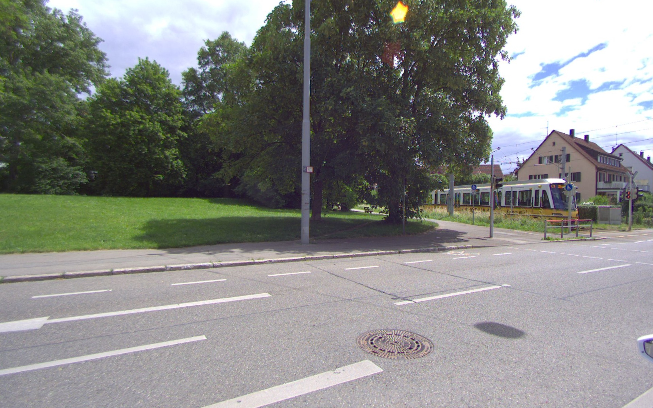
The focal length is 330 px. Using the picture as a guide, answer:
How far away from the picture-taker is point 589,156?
48288 millimetres

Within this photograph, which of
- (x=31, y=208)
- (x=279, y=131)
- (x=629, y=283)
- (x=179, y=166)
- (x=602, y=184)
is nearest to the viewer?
(x=629, y=283)

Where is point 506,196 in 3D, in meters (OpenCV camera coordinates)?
(17.08, -0.96, 32.25)

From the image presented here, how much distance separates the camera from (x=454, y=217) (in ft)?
92.6

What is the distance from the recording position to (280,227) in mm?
15387

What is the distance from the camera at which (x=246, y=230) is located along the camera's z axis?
45.5ft

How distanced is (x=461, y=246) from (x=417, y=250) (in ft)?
7.47

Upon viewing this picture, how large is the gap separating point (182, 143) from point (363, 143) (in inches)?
1326

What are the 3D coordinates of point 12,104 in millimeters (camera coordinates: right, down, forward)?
(-30509, -9428, 32224)

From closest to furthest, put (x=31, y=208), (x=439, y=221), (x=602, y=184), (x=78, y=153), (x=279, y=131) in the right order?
(x=279, y=131), (x=31, y=208), (x=439, y=221), (x=78, y=153), (x=602, y=184)

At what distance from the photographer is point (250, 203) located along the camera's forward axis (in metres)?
33.2

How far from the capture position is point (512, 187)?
1103 inches

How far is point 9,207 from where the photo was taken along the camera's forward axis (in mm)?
17954

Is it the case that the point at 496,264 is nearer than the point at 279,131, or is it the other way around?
the point at 496,264

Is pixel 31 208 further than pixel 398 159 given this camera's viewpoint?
Yes

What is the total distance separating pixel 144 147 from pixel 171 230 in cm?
2335

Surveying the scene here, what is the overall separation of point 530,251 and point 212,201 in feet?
90.0

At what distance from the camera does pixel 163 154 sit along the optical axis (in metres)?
33.8

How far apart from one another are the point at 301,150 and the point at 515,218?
19433 millimetres

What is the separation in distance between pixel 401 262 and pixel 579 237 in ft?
47.4

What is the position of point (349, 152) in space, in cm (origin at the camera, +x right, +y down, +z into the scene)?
(87, -218, 1403)

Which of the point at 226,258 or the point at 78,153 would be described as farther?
the point at 78,153

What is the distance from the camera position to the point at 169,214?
750 inches
